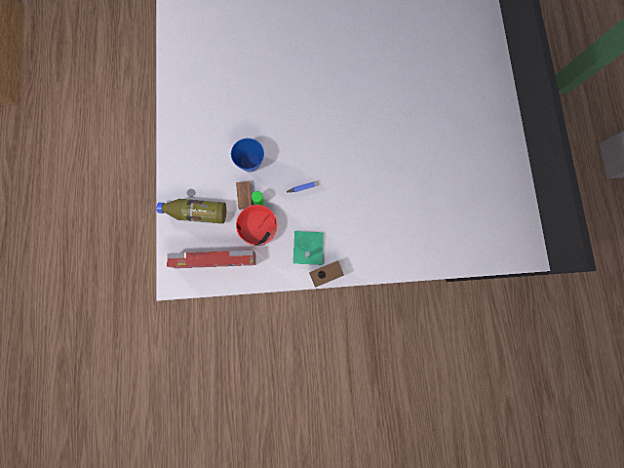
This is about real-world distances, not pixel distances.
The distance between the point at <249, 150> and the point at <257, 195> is 15 cm.
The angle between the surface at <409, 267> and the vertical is 90 deg.
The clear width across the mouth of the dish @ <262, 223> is 11 cm.
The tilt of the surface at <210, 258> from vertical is 90 deg.
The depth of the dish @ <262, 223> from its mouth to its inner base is 4 cm.
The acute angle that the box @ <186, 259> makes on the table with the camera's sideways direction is 3 deg.
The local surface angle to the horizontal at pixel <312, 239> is 6 deg.
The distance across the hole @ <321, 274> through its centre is 2 cm.
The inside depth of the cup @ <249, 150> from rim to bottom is 6 cm.
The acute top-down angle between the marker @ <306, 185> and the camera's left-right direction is 17 deg.
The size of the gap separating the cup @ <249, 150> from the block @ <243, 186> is 3 cm.
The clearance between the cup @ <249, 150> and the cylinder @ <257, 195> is 6 cm.
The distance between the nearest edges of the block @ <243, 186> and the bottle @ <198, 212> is 3 cm.
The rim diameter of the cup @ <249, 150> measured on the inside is 9 cm.
